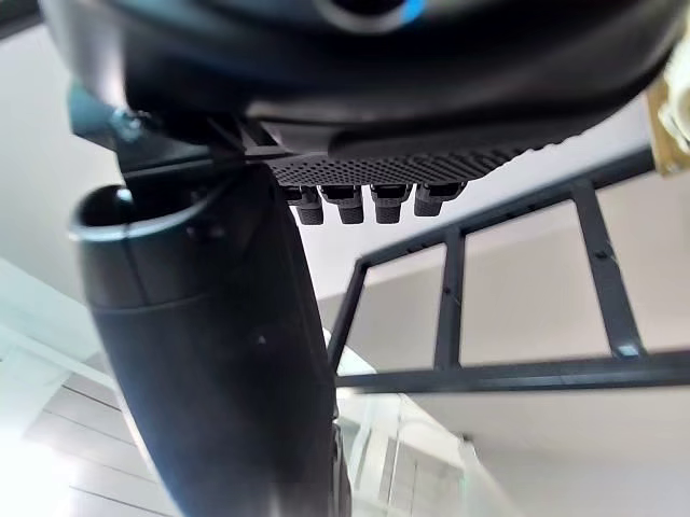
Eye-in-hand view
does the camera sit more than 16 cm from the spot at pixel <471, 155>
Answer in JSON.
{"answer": false}
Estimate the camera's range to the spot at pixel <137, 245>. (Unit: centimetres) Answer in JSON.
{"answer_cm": 4.4}
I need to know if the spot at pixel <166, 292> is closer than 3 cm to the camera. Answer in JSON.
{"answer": false}
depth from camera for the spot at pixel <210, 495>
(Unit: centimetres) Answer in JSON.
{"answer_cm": 6.0}
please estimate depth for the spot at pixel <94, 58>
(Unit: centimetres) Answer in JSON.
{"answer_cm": 4.1}
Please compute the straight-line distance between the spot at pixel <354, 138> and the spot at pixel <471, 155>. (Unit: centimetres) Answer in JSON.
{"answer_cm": 2.7}
